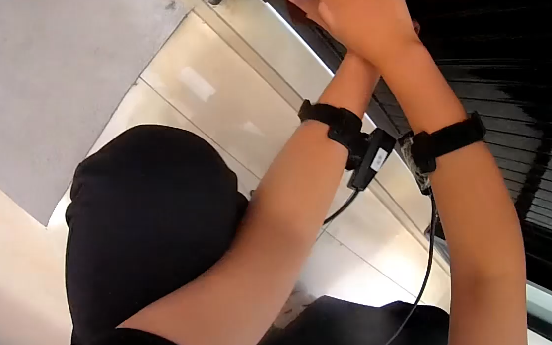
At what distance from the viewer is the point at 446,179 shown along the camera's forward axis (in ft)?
0.73

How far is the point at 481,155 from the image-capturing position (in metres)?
0.20

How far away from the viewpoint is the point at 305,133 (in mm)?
281

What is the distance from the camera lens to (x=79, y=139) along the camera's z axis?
0.44 meters

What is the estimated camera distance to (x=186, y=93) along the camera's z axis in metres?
0.50

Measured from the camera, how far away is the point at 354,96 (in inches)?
11.51

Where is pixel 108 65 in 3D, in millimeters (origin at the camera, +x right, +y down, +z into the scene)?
(-286, -174, 436)

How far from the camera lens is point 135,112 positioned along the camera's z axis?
473 millimetres

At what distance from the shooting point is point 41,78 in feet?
1.31

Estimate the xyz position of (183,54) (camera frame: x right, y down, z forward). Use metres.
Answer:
(-0.161, -0.202, 0.483)

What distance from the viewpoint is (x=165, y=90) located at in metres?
0.48
